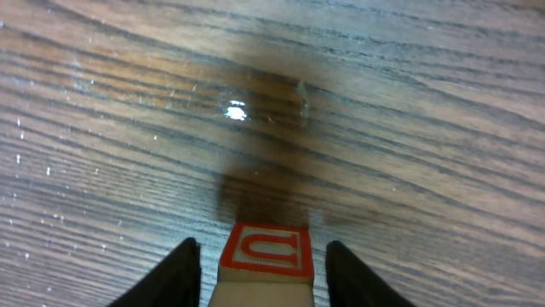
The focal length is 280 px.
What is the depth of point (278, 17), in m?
0.095
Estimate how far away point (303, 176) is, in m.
0.107
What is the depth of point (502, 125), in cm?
9.8
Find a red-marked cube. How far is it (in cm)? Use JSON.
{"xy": [267, 251], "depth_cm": 9.2}
